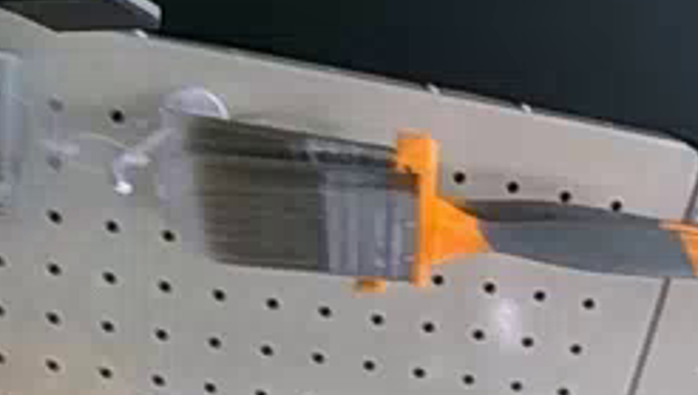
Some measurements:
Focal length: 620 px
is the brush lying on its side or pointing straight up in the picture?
it's on its side, with the bristles pointing left.
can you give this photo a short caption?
paintbrush in front of a pegboard
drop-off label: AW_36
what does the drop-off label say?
AW_36
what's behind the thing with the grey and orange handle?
a pale board full of small holes is behind it.
Give me the range from the camera to the spot at pixel (381,7). In millimetres, please. Format: JSON
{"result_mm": 333}
